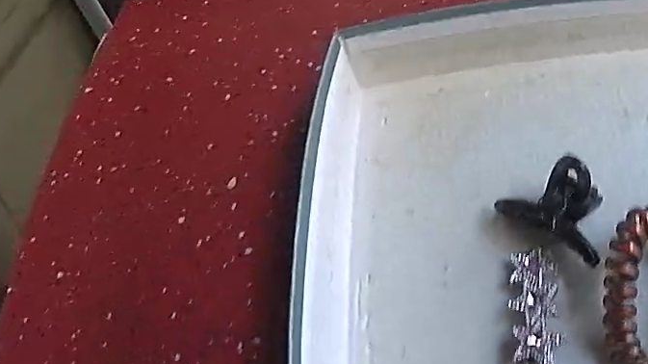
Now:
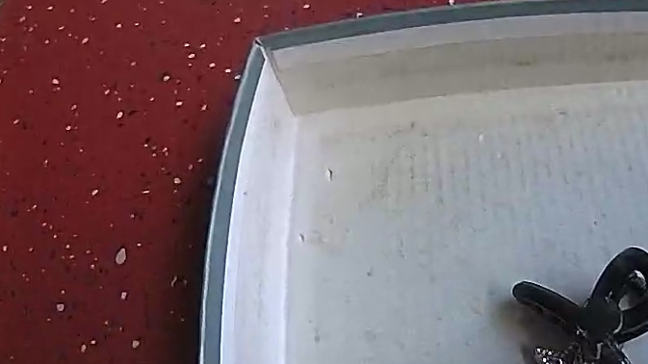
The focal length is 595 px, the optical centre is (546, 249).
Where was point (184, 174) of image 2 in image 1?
[280, 129]
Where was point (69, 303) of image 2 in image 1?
[189, 217]
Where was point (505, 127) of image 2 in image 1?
[503, 88]
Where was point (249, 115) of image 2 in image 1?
[331, 82]
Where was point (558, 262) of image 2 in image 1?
[537, 165]
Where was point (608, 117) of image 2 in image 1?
[574, 78]
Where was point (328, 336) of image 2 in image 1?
[382, 216]
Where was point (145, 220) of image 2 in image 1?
[251, 161]
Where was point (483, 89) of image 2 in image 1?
[489, 65]
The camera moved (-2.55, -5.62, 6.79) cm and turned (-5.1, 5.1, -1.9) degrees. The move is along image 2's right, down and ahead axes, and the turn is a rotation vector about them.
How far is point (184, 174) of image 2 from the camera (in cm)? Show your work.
In image 1: (280, 129)
Lens distortion: too large to triangulate
Depth by eye ≈ 16.4 cm
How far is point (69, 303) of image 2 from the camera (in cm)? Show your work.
In image 1: (189, 217)
Lens distortion: too large to triangulate
Depth by eye ≈ 14.4 cm
